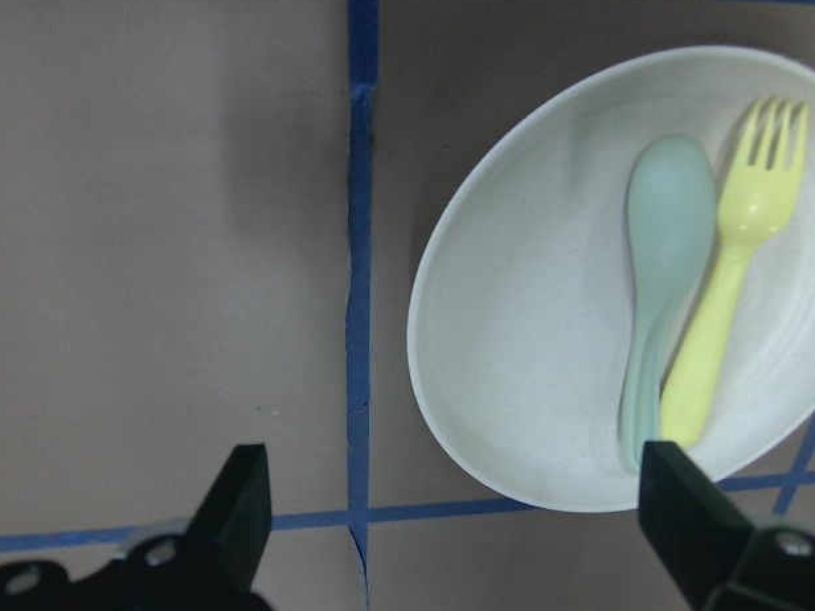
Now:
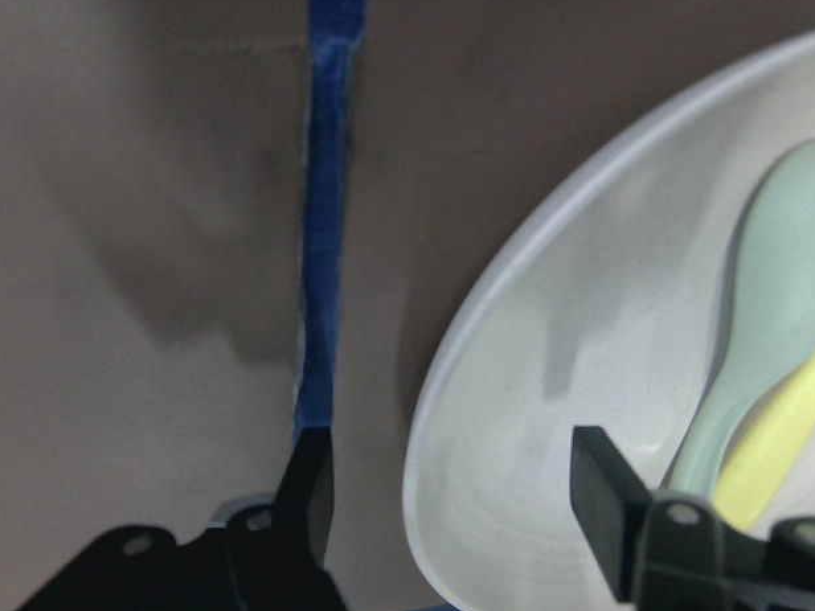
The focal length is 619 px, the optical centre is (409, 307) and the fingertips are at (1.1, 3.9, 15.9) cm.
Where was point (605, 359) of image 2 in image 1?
[551, 287]
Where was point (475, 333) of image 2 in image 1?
[445, 243]
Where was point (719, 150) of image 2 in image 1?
[600, 143]
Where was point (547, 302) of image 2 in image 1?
[499, 239]
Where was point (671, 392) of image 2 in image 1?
[607, 317]
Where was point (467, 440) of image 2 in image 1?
[460, 344]
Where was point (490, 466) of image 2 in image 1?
[480, 369]
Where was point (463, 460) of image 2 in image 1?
[459, 359]
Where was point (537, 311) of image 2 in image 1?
[493, 245]
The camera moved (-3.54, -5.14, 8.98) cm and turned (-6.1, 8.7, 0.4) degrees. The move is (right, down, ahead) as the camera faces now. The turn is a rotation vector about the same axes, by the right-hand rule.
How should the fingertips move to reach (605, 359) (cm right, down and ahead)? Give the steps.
Same point in image 1: (551, 287)
Lens distortion: small
Corrected for the turn = (551, 287) rotated by (6.1, -8.7, -0.4) degrees = (455, 221)
Disparity in x = 455 - 605 = -150 px
Pixels from centre = 455 - 409 = 46 px
Depth = (focal length * move right - pixels from centre * move ahead) / disparity = (619 * (-3.54) - 46 * 8.98) / (-150) = (-2191.26 - 413.08) / (-150) = -2604.34 / (-150) = 17.4 cm
Right of the camera = (x - centre x) * depth / focal length = (605 - 409) * 17.4 / 619 = 5.5 cm
Down from the camera = (y - centre y) * depth / focal length = (359 - 307) * 17.4 / 619 = 1.5 cm
Offset = (right, down, depth) - fingertips = (5.5, 1.5, 17.4) - (1.1, 3.9, 15.9) = (4.4, -2.4, 1.5) cm
Between the fingers? no
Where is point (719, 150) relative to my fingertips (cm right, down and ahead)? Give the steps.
Same point in image 1: (600, 143)
Lens distortion: small
Corrected for the turn = (600, 143) rotated by (6.1, -8.7, -0.4) degrees = (504, 76)
Disparity in x = 504 - 719 = -215 px
Pixels from centre = 504 - 409 = 95 px
Depth = (focal length * move right - pixels from centre * move ahead) / disparity = (619 * (-3.54) - 95 * 8.98) / (-215) = (-2191.26 - 853.1) / (-215) = -3044.36 / (-215) = 14.2 cm
Right of the camera = (x - centre x) * depth / focal length = (719 - 409) * 14.2 / 619 = 7.1 cm
Down from the camera = (y - centre y) * depth / focal length = (150 - 307) * 14.2 / 619 = -3.6 cm
Offset = (right, down, depth) - fingertips = (7.1, -3.6, 14.2) - (1.1, 3.9, 15.9) = (6.0, -7.5, -1.7) cm
Between the fingers? no
